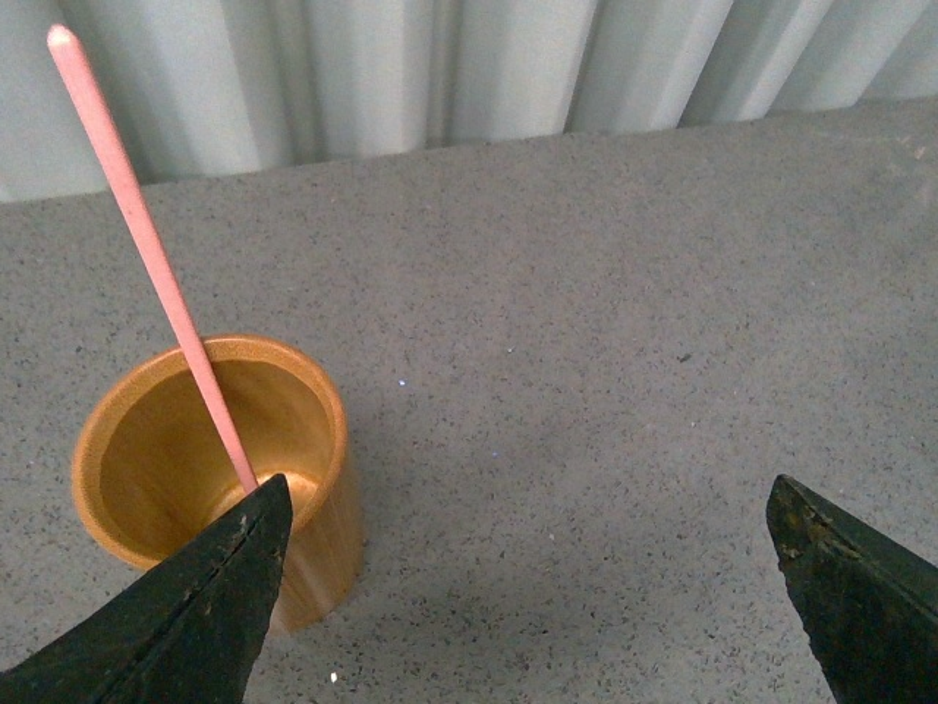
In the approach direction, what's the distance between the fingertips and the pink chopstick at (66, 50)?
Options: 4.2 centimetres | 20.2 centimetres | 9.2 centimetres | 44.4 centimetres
9.2 centimetres
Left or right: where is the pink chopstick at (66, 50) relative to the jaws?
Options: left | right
left
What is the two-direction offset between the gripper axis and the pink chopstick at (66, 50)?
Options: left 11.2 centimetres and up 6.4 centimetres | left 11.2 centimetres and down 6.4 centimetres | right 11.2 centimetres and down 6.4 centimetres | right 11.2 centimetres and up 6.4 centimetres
left 11.2 centimetres and up 6.4 centimetres
